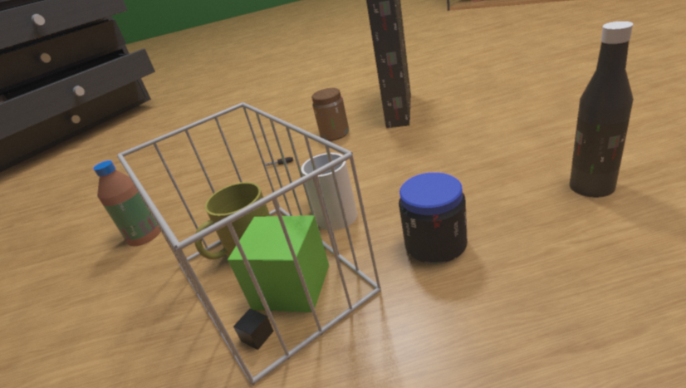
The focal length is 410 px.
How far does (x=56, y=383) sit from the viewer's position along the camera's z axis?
1.657ft

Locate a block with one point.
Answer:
(253,328)

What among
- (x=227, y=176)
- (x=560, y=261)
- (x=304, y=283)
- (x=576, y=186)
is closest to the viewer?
(x=304, y=283)

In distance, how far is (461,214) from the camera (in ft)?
1.672

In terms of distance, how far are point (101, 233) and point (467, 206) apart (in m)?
0.675

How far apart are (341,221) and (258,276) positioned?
0.184 meters

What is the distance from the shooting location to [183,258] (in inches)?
13.63

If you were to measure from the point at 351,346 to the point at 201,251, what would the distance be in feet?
0.865

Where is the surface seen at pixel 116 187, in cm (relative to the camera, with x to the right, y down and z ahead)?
(-37.0, -1.1, 66.9)

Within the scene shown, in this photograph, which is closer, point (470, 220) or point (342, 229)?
point (470, 220)

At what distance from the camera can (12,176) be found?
113.8cm

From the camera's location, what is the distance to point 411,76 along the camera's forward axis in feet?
3.813

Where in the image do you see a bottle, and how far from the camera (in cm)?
(124, 205), 68.0 cm

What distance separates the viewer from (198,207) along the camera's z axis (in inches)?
31.25

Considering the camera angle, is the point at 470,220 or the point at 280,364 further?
the point at 470,220

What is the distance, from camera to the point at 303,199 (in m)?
0.741

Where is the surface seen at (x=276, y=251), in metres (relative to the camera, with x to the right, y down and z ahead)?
(-0.079, 0.068, 0.487)

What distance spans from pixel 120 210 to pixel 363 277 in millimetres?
429

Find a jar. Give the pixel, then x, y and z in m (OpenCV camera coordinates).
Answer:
(330, 114), at (-0.028, -0.171, 0.878)

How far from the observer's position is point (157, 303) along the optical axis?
0.589 m
